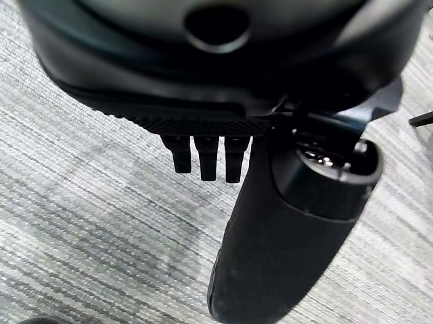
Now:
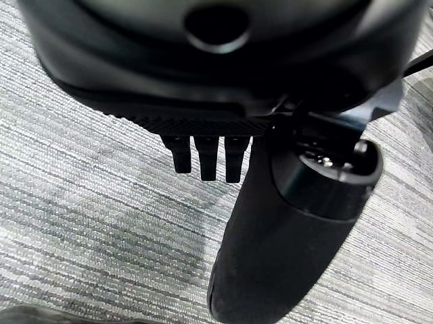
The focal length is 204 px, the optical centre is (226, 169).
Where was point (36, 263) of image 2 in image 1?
[31, 260]
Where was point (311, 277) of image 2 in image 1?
on the gripper
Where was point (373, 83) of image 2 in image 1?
on the gripper
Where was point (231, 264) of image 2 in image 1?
on the gripper
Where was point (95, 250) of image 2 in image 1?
[92, 254]
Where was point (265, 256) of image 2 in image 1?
on the gripper
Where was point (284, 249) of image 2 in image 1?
on the gripper
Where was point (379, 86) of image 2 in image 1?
on the gripper
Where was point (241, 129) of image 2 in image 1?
on the gripper
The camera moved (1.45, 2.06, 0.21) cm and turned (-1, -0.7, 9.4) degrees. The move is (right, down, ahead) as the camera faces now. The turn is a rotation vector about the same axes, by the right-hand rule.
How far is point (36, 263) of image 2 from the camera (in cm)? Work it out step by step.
Match in image 1: (31, 260)
Lens distortion: small
Corrected for the turn = (31, 260) rotated by (1, 0.7, -9.4) degrees = (54, 285)
Parallax in y = 285 - 263 = 22 px
Pixels from centre = 285 - 169 = 116 px
Depth = (focal length × move down - pixels from centre × move ahead) / parallax = (204 × 2.06 - 116 × 0.21) / 22 = (420.24 - 24.36) / 22 = 395.88 / 22 = 18.0 cm
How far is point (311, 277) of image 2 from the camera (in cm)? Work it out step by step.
Match in image 1: it moves with the camera, so can't triangulate
Depth by eye ≈ 6.6 cm
